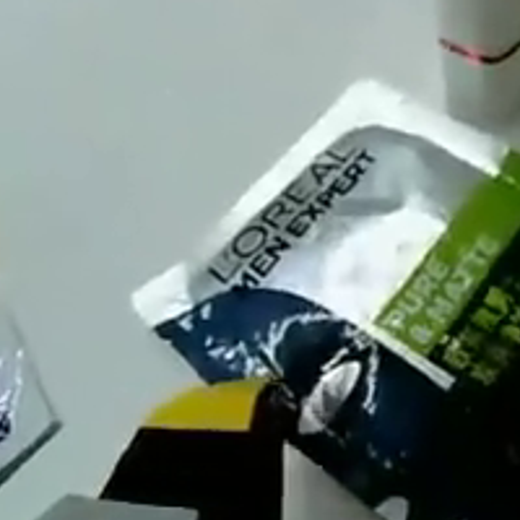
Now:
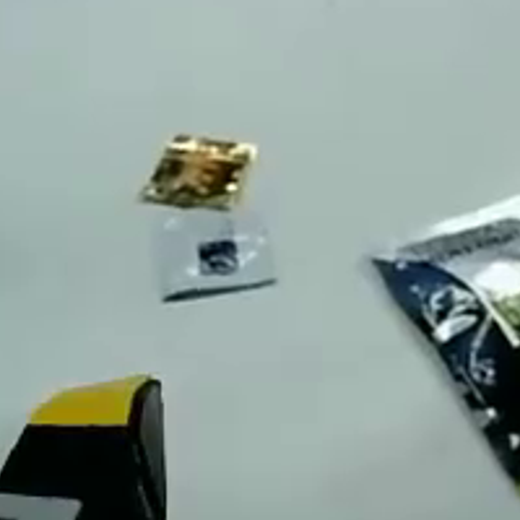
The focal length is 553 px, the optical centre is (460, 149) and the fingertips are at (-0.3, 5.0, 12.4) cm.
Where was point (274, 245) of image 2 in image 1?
[36, 360]
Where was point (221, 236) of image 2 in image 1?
out of view
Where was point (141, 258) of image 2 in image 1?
out of view
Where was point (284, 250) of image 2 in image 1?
[49, 364]
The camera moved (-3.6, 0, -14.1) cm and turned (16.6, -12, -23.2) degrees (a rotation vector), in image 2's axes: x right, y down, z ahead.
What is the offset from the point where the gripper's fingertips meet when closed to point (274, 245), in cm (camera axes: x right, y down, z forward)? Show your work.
In image 1: (36, 360)
Lens distortion: too large to triangulate
Estimated depth ≈ 28.4 cm
Right of the camera ≈ -10.1 cm
Down from the camera ≈ 5.2 cm
Offset = (right, down, depth) - fingertips = (-10.1, 5.2, 28.4) - (-0.3, 5.0, 12.4) = (-9.8, 0.2, 16.0) cm
If I closed now, would that point be between the fingertips? no
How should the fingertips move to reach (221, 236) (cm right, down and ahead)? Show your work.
In image 1: out of view, so can't triangulate
Estimated depth ≈ 28.1 cm
Right of the camera ≈ -13.2 cm
Down from the camera ≈ 4.8 cm
Offset = (right, down, depth) - fingertips = (-13.2, 4.8, 28.1) - (-0.3, 5.0, 12.4) = (-12.9, -0.2, 15.7) cm
If I closed now, would that point be between the fingertips? no
